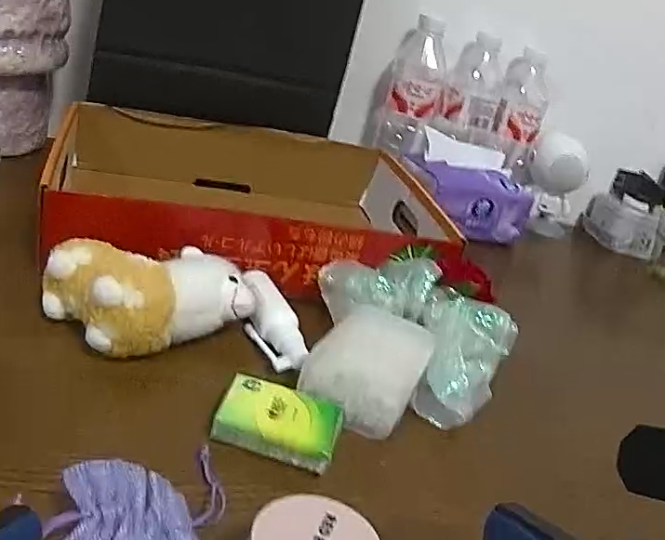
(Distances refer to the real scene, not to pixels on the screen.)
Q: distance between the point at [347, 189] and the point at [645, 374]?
14.4 inches.
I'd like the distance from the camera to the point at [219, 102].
27.1 inches.
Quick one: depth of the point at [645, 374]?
24.0 inches.
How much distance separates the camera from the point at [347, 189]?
29.8 inches.
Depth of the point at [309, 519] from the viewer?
10.8 inches.
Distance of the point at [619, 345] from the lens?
25.5 inches.
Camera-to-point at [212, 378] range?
16.8 inches.
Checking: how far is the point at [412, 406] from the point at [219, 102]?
15.3 inches.
